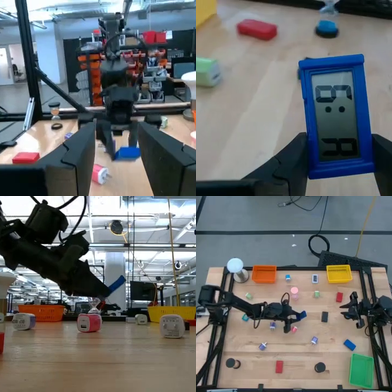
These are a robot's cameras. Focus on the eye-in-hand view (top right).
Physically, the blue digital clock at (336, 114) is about 61 mm in length.
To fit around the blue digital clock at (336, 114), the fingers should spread 33 mm.
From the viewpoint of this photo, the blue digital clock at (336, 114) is 99 mm away.
